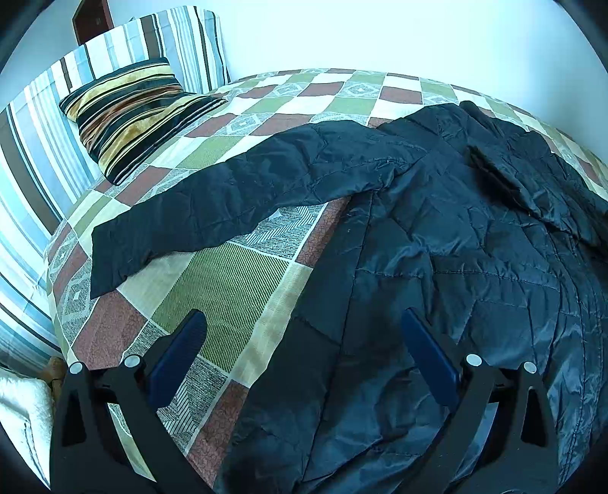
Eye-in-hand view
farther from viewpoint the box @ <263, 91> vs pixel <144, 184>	no box in view
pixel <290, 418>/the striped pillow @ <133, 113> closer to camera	pixel <290, 418>
